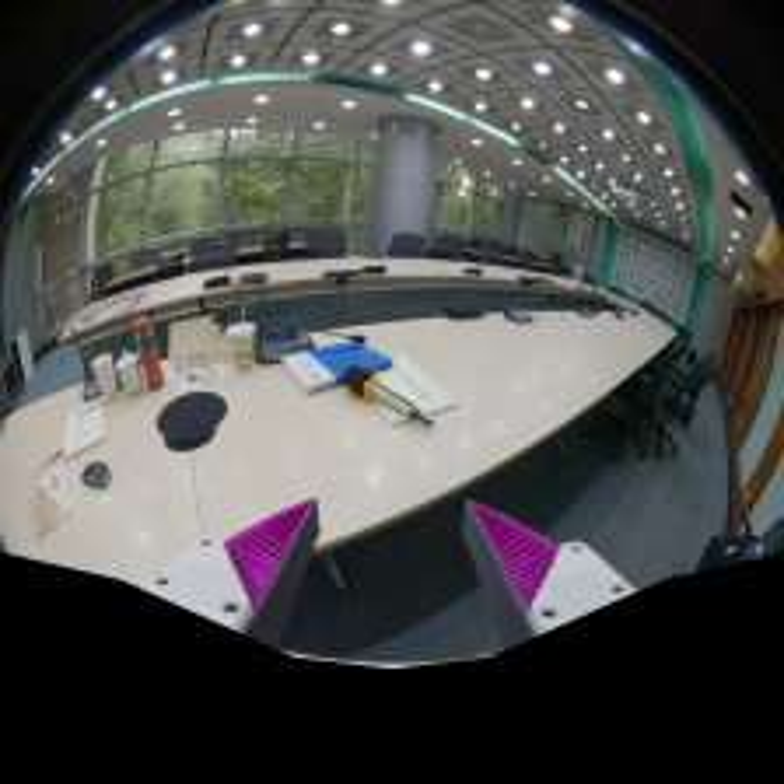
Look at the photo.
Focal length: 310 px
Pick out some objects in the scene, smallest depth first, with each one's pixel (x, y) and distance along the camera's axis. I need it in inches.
1. red bottle: [145, 327]; 25.0 in
2. black round mat: [190, 421]; 25.2 in
3. black microphone: [358, 379]; 31.1 in
4. green white cup: [243, 337]; 31.8 in
5. blue book: [323, 369]; 34.7 in
6. white notebook: [404, 376]; 36.6 in
7. black conference phone: [274, 344]; 37.8 in
8. black office chair: [645, 393]; 60.0 in
9. black office chair: [327, 243]; 130.9 in
10. black office chair: [404, 246]; 148.3 in
11. black office chair: [491, 257]; 158.4 in
12. black office chair: [446, 246]; 178.4 in

